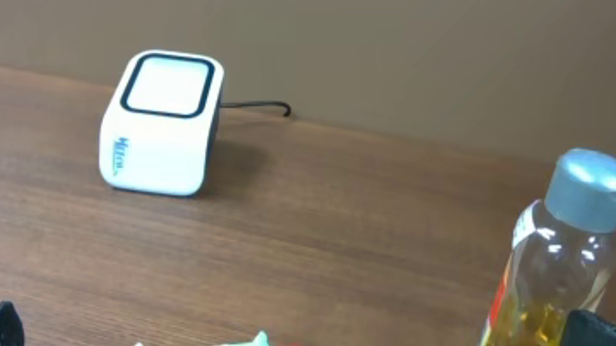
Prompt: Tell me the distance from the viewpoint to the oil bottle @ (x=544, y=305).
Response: 24.9 centimeters

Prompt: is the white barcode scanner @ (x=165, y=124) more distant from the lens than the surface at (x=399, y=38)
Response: No

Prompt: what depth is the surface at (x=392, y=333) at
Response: 36.7 centimeters

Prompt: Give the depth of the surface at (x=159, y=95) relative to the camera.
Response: 47.4 centimeters

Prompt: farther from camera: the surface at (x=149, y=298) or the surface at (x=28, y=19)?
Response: The surface at (x=28, y=19)

